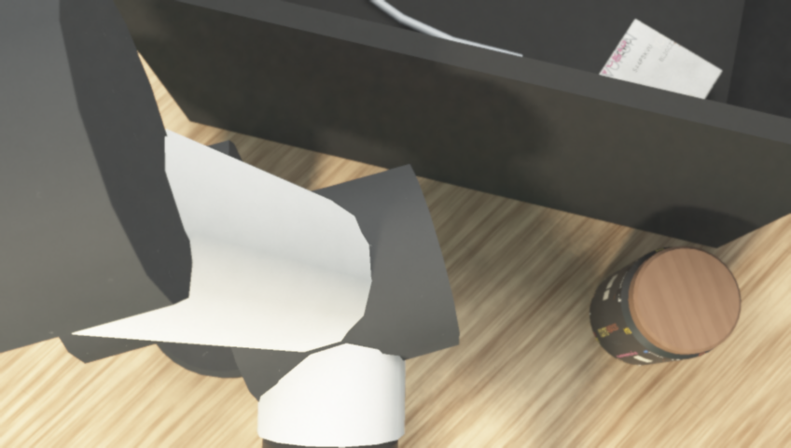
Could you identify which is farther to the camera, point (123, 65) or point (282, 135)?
point (282, 135)

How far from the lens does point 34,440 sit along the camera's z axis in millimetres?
590

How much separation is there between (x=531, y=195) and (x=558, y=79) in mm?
199

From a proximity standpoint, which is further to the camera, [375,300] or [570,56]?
[570,56]

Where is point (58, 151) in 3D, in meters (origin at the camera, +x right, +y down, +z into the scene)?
(-0.066, -0.014, 0.167)

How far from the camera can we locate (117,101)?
0.662ft

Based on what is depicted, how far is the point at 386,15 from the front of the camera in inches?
25.64

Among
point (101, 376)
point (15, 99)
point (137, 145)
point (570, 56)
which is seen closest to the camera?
point (15, 99)

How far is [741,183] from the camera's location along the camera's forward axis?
1.551ft

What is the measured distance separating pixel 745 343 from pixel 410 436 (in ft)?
0.809

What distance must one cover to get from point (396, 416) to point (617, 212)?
0.277m

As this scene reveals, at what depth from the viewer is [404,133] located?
537mm

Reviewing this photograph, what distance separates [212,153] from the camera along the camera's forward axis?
27.9 cm

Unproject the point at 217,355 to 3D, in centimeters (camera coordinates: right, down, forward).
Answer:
(-11.9, 8.8, 56.7)

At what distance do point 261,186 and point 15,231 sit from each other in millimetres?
127

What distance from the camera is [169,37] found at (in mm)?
473

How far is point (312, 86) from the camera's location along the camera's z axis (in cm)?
49.3
